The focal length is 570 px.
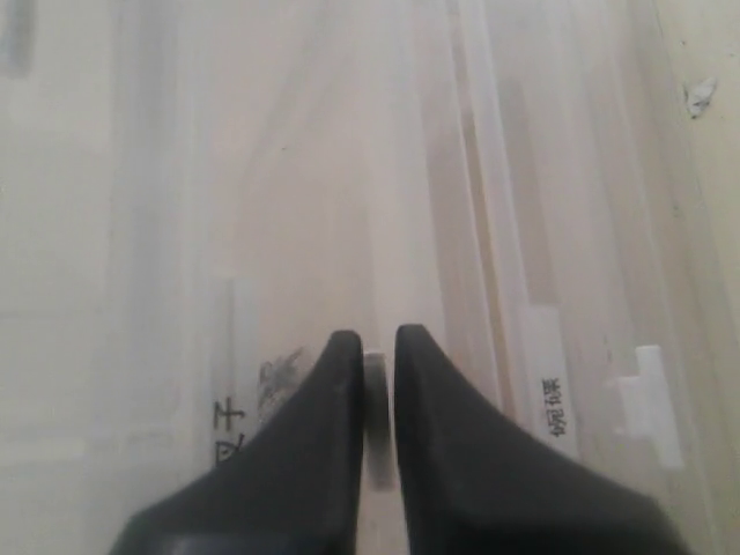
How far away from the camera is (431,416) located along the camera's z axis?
82 mm

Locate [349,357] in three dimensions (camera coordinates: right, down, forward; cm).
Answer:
(-0.3, 2.0, 10.7)

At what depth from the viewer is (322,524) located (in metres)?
0.061

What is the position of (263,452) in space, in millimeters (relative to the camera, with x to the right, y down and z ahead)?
(-13, 26, 74)

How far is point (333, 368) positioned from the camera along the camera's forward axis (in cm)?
10.1

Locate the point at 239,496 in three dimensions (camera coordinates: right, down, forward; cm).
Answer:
(-1.4, 2.6, 6.2)

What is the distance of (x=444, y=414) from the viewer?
8.3 cm

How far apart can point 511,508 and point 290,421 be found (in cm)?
3.7

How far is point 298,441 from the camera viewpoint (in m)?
0.076

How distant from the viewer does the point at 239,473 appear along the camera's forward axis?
0.068 metres

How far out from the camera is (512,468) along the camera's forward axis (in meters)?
0.066

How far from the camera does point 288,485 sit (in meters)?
0.064

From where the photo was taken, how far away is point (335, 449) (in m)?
0.080
